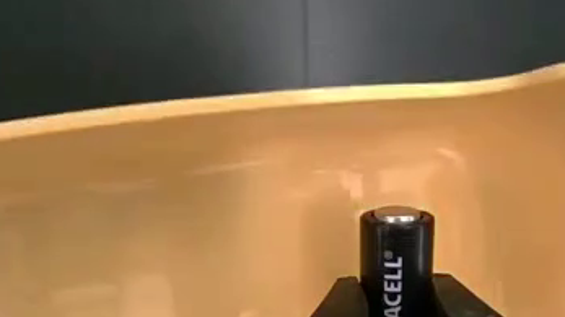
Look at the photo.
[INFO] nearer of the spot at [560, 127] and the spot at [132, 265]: The spot at [560, 127]
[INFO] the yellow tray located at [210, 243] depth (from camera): 4.9 inches
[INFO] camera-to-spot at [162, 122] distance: 3.4 inches
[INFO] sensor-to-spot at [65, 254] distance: 4.7 inches
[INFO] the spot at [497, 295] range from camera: 4.9 inches
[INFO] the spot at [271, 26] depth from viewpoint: 5.0 inches
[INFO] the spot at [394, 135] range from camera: 4.7 inches
